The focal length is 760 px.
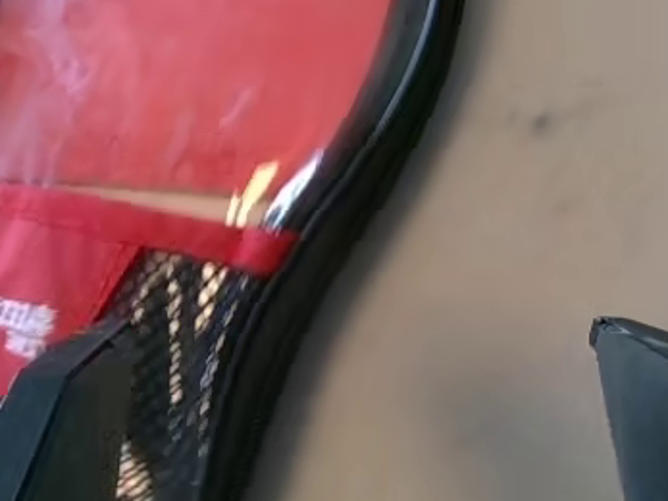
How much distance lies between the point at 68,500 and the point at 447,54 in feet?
0.441

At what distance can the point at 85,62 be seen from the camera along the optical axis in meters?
0.235

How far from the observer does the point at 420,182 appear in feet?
0.611

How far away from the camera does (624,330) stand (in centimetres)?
10.9

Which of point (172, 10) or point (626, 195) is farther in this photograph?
point (172, 10)

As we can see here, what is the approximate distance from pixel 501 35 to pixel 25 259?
0.144m

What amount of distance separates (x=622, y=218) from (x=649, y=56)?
3.6cm

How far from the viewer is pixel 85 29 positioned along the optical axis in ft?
0.783

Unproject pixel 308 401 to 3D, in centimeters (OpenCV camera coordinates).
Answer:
(-0.6, 3.8, 18.6)

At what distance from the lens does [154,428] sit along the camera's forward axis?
0.595ft

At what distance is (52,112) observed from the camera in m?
0.234

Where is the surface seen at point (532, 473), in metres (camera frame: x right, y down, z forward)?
(0.042, 0.047, 0.158)

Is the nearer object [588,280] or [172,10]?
[588,280]

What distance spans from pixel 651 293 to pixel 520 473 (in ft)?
0.151

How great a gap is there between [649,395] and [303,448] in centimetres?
10.2

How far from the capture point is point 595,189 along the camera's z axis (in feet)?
0.547

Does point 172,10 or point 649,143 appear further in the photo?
point 172,10

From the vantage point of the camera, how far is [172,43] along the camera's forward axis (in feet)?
0.724

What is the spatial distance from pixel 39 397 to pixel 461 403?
0.104 m

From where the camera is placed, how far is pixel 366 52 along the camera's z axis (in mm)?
188

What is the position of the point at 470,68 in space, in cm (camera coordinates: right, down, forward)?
(3.3, -4.4, 18.7)
